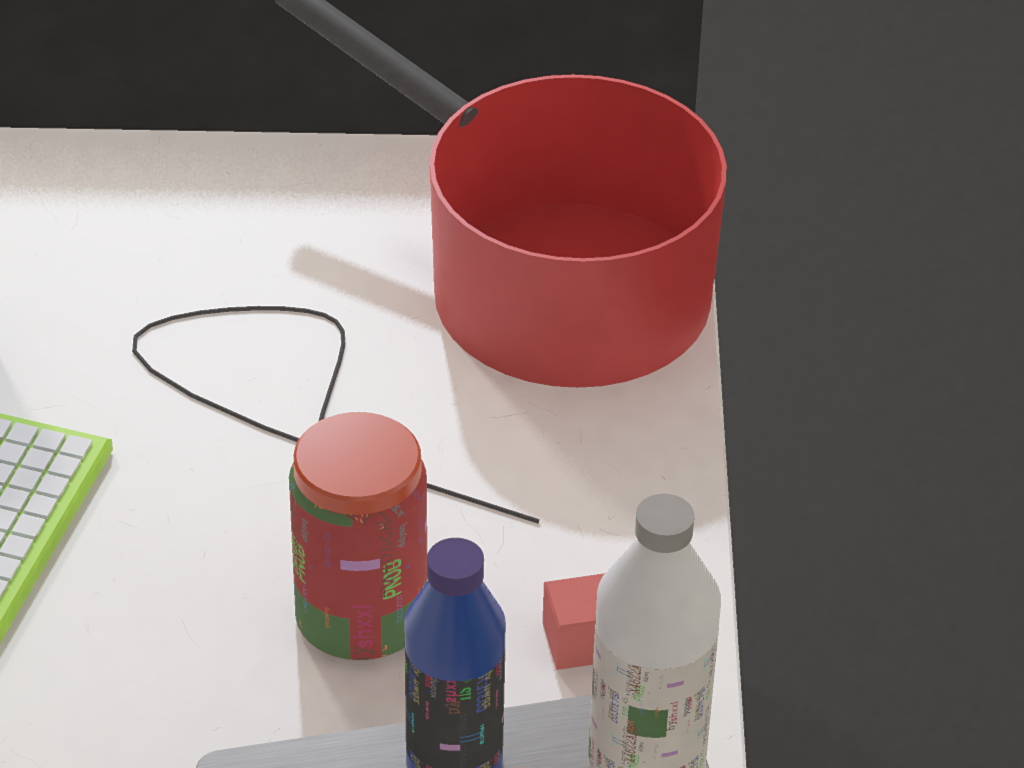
Need depth of pixel [402, 61] from the camera. [centimeters] Reply in plain English. Answer: Pixel [402, 61] has a depth from the camera of 207 centimetres.
Could you work out the distance between the bottle @ [455, 664] and pixel [362, 568] in centimeters? Reply in plain English. Answer: The segment joining the bottle @ [455, 664] and pixel [362, 568] has a length of 21 centimetres.
Which has the lower depth value, the pot @ [561, 201] or the block @ [571, 619]? Reply in plain English. Answer: For the pot @ [561, 201] versus the block @ [571, 619], closer to the camera is the block.
Straight-line distance, the jar @ [357, 533] to the block @ [571, 619] in centimeters? Reply in plain English. Answer: From the jar @ [357, 533] to the block @ [571, 619] it is 15 centimetres.
Pick the farther one: the bottle @ [455, 664] or pixel [425, 84]. Reply in plain English. Answer: Given the bottle @ [455, 664] and pixel [425, 84], the farther one from the lens is pixel [425, 84].
Are the camera and the jar @ [357, 533] separated by more than 400 centimetres? Answer: No.
400 centimetres: is pixel [630, 139] farther than that from the camera? Answer: No.
Checking: how far is pixel [630, 139] from the pot @ [561, 201] in centimeters? Reply in plain English. Answer: The actual distance between pixel [630, 139] and the pot @ [561, 201] is close to 8 centimetres.
